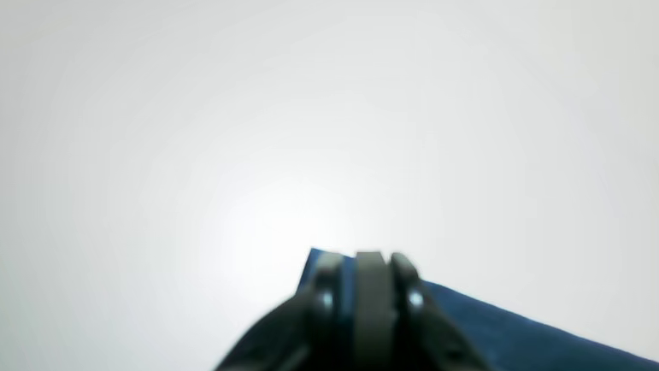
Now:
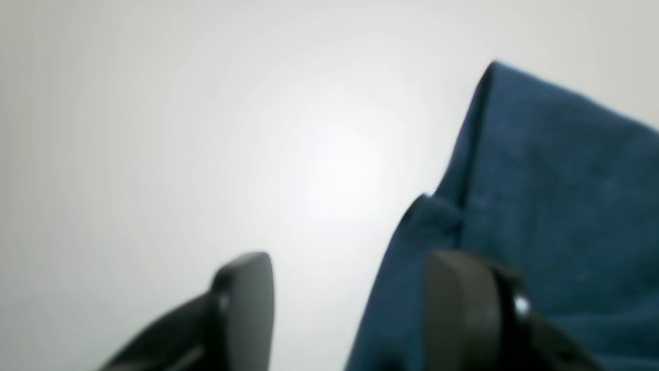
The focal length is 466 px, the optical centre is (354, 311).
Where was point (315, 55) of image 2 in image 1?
[155, 260]
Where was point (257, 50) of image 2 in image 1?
[100, 261]
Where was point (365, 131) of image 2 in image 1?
[201, 327]
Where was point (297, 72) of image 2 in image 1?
[138, 278]
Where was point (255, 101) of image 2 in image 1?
[97, 311]
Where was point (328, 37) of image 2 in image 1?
[167, 242]
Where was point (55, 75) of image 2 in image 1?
out of view
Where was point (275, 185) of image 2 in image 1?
out of view
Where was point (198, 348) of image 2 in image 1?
on the gripper
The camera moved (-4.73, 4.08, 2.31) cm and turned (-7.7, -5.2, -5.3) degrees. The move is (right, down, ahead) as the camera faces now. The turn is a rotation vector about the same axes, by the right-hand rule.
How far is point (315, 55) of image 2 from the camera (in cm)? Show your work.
Match in image 1: (155, 260)
Lens distortion: small
Corrected for the turn = (155, 260) rotated by (7.7, 5.2, 5.3) degrees = (207, 182)
Disparity in y = 182 - 55 = 127 px
Pixels from centre = 182 - 311 = -129 px
Depth = (focal length · move down - pixels from centre · move ahead) / disparity = (466 · 4.08 - (-129) · 2.31) / 127 = (1901.28 - (-297.99)) / 127 = 2199.27 / 127 = 17.3 cm
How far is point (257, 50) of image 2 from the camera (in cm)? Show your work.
Match in image 1: (100, 261)
Lens distortion: small
Corrected for the turn = (100, 261) rotated by (7.7, 5.2, 5.3) degrees = (155, 179)
Disparity in y = 179 - 50 = 129 px
Pixels from centre = 179 - 311 = -132 px
Depth = (focal length · move down - pixels from centre · move ahead) / disparity = (466 · 4.08 - (-132) · 2.31) / 129 = (1901.28 - (-304.92)) / 129 = 2206.2 / 129 = 17.1 cm
